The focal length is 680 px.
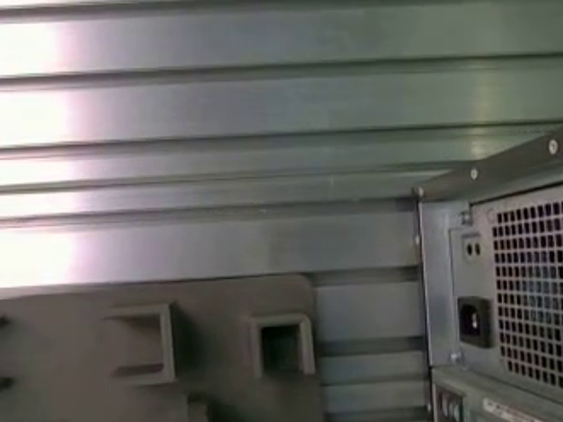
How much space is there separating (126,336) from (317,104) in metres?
0.169

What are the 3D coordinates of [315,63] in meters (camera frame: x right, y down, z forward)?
(0.019, -0.084, 0.394)

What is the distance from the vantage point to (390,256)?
1.278 feet

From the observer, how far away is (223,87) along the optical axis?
0.387 meters

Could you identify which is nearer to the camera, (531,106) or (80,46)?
(80,46)

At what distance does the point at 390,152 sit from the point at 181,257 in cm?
13.4

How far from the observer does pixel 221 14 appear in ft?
1.280

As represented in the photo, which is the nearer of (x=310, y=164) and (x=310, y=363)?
(x=310, y=363)

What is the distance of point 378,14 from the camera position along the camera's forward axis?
0.402 m

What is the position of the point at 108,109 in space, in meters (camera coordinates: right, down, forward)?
(-0.098, -0.057, 0.377)

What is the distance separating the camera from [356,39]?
0.399 m

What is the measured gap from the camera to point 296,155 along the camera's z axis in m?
0.388

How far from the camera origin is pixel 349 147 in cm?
39.3

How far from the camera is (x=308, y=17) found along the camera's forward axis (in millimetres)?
396

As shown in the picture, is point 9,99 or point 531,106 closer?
point 9,99

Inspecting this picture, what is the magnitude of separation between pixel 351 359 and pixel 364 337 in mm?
15

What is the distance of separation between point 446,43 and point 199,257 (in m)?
0.189

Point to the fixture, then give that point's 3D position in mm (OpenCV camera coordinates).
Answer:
(60,395), at (-121, 101, 353)
